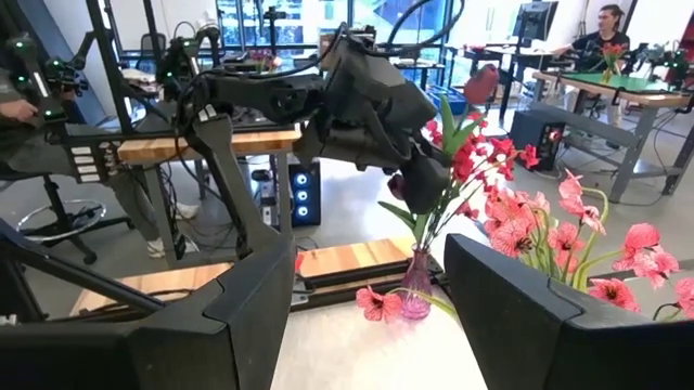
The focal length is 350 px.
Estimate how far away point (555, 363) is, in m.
0.061
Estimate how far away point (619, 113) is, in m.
2.852
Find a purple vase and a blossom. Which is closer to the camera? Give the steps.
Purple vase: pixel (415, 282), depth ≈ 66.3 cm
Blossom: pixel (382, 307), depth ≈ 28.3 cm
Depths: 28.3 < 66.3
Closer: blossom
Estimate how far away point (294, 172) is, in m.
2.260
